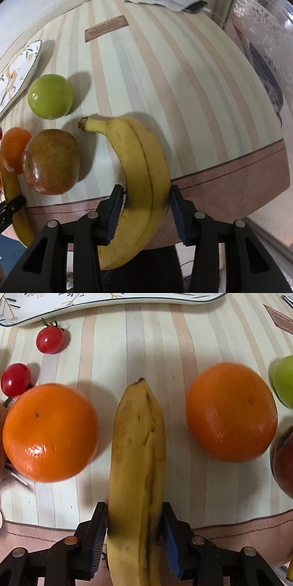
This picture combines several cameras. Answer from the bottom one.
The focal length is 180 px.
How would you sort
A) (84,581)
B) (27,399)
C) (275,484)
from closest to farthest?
1. (27,399)
2. (84,581)
3. (275,484)

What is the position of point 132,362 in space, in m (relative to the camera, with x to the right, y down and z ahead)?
(-0.010, -0.063, 0.136)

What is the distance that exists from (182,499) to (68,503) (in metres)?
0.09

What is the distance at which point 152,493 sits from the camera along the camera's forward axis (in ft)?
0.31

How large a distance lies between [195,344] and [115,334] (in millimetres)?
72

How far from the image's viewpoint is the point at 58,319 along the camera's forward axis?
0.14 meters

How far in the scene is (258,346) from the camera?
0.488 feet

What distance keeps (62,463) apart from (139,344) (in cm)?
11.6

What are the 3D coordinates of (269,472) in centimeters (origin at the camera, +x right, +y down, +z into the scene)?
(11.2, 2.6, 13.1)

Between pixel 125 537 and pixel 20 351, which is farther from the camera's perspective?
pixel 20 351

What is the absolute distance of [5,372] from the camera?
4.28 inches

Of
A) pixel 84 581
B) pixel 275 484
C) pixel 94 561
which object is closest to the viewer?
pixel 94 561

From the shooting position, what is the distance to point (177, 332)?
0.14 meters

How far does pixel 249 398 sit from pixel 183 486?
3.03 inches

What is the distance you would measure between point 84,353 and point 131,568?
16.7cm

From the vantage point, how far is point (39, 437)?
0.08 meters

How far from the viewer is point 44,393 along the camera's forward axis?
8.6 centimetres

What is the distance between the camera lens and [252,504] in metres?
0.13

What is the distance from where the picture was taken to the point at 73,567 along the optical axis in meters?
0.05

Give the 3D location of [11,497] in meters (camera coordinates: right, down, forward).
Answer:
(-0.118, 0.048, 0.117)

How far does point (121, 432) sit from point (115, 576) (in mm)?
92

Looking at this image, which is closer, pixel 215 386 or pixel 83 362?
pixel 215 386
